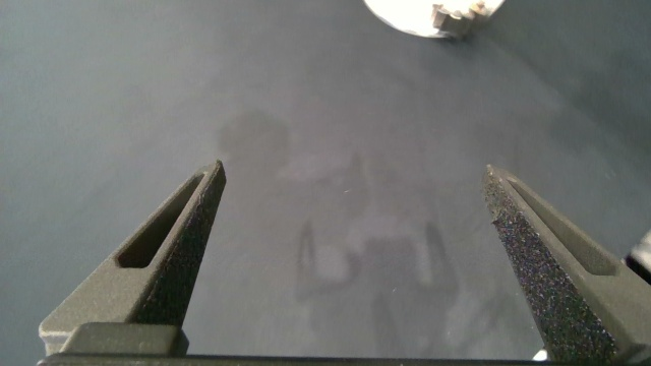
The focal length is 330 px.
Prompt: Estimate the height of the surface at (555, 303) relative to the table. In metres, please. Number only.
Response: 0.198

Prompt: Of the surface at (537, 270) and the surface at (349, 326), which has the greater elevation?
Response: surface at (537, 270)

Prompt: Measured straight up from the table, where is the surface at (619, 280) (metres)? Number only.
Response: 0.206

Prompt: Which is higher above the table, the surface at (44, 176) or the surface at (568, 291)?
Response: surface at (568, 291)

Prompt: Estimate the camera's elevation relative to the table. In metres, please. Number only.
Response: 0.290

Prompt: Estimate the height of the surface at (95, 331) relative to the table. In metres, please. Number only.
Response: 0.229

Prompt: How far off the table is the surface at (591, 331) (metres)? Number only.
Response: 0.210

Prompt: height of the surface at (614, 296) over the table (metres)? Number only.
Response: 0.210

